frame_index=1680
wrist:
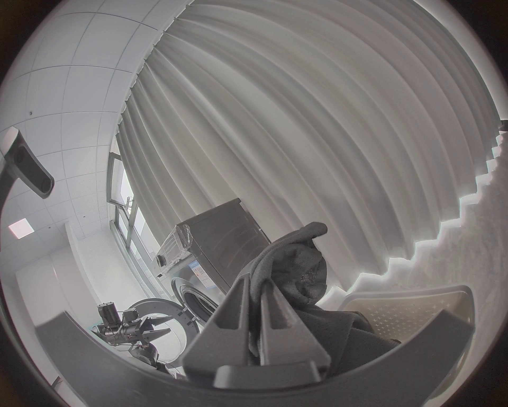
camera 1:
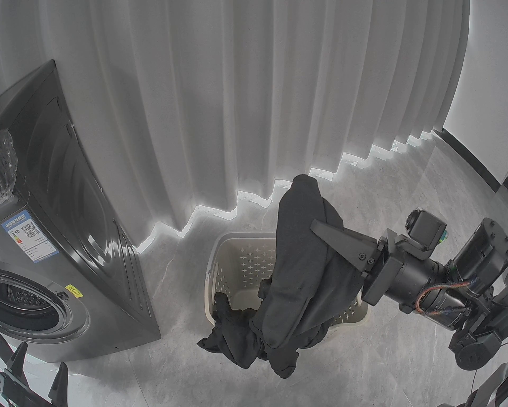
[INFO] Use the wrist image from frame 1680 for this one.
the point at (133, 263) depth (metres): 2.76
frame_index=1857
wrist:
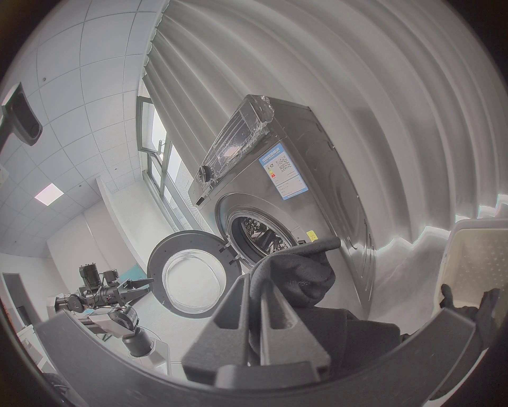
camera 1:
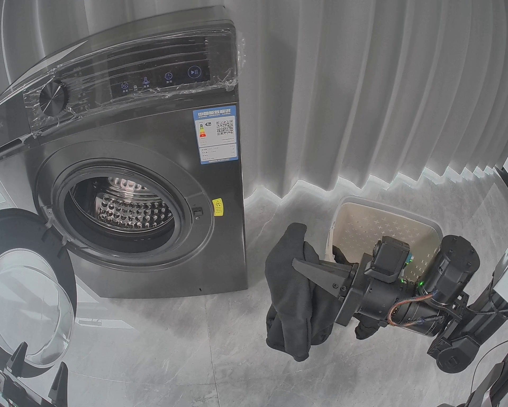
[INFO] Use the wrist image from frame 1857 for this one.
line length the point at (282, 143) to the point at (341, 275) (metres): 0.36
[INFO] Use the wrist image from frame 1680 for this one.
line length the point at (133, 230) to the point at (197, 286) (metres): 3.02
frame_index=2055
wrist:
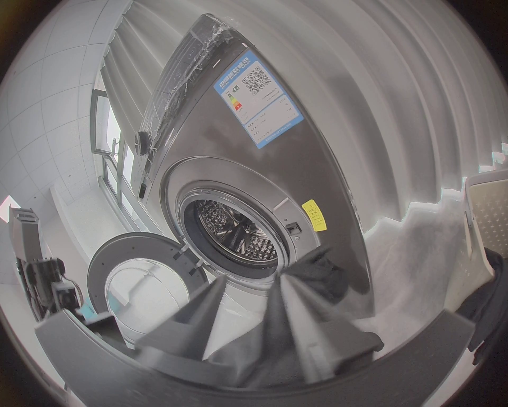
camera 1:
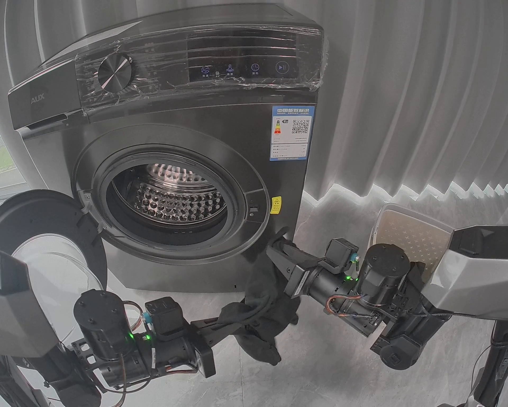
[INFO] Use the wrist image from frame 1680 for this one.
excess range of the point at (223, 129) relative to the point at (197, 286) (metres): 0.28
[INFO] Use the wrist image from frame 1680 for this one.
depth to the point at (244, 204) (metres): 0.75
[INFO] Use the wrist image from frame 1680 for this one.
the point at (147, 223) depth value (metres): 1.31
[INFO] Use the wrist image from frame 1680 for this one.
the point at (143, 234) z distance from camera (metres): 2.23
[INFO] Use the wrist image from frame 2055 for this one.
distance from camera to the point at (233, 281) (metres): 0.46
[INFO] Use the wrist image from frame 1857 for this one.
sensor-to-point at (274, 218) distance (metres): 0.38
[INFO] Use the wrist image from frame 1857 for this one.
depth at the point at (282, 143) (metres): 0.25
